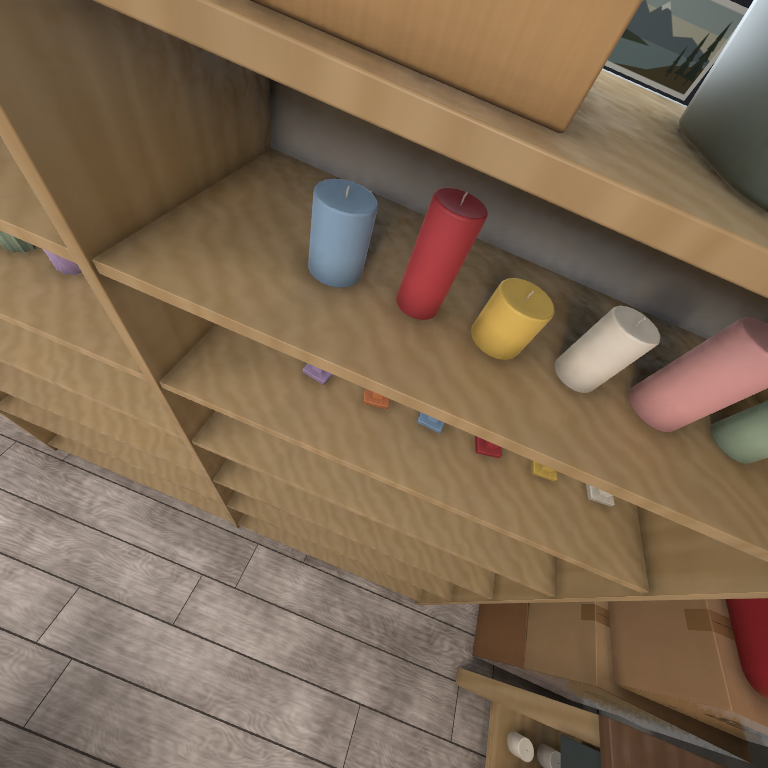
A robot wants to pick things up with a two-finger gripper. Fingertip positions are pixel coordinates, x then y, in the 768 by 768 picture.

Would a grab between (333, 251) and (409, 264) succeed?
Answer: No

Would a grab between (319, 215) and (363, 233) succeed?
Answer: No

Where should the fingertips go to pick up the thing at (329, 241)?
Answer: [[303, 212], [380, 231]]

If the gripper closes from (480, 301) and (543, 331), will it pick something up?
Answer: Yes

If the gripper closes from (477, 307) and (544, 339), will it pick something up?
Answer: Yes

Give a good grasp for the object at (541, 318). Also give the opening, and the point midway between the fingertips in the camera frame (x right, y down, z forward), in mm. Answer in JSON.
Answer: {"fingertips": [[482, 296], [543, 338]], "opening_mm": 90, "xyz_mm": [159, -83, 409]}

